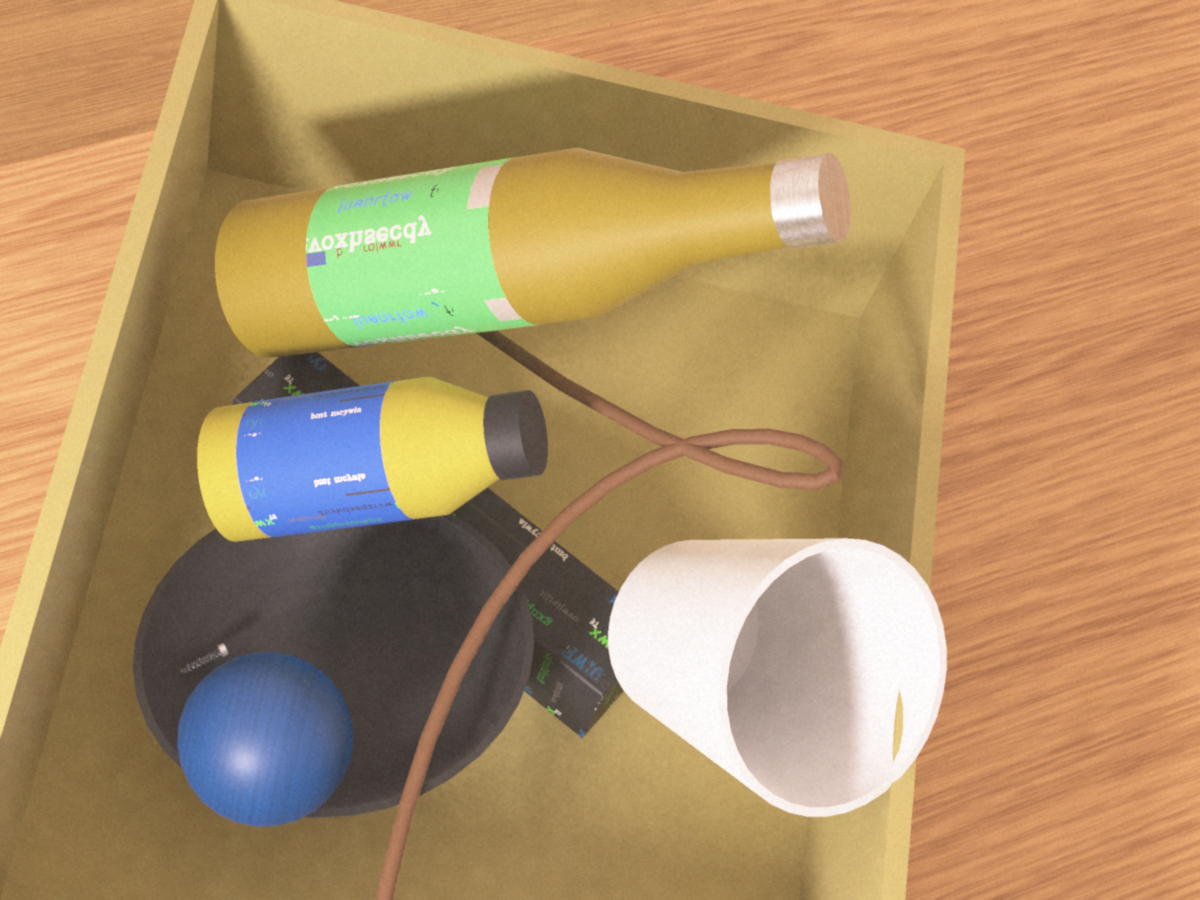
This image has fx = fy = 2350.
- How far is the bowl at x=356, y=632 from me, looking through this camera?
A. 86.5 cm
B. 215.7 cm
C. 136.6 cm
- A
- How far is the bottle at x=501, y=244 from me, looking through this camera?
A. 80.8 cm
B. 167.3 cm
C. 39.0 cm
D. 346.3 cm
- A
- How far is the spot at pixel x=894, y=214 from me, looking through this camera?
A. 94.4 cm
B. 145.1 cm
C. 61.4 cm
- A
